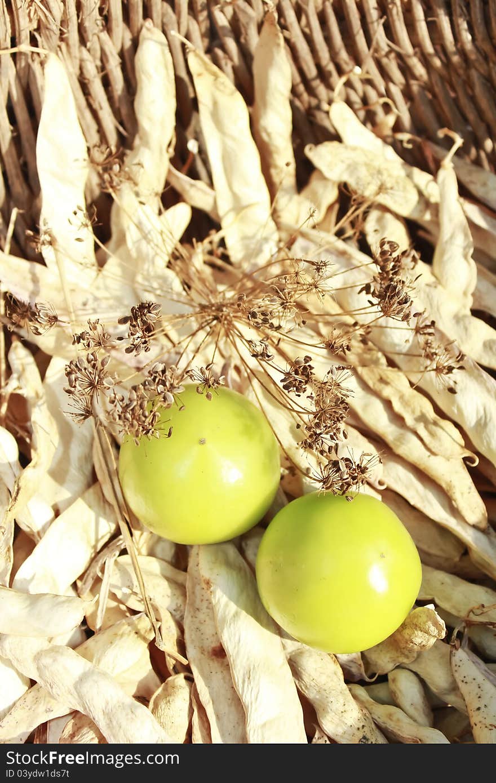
Give me the longest visible dimension of the dried fennel seed cluster. Reply in plain English.
It comes to about 0.174 m.
From the camera's point of view, which is nearer: the white dried pod at (64,182) or the green tomato at (337,571)? Reply in plain English.
Should be the green tomato.
Would a 0.031 m slot accommodate the white dried pod at (64,182) widthwise? Answer yes or no.
Yes
How wide do my fingers need to spread to hold the green tomato at (337,571)? Reply in plain English.
Around 0.059 m, I'd say.
What is the depth value of the dried fennel seed cluster? Reply in plain English.
I'd estimate 0.353 m.
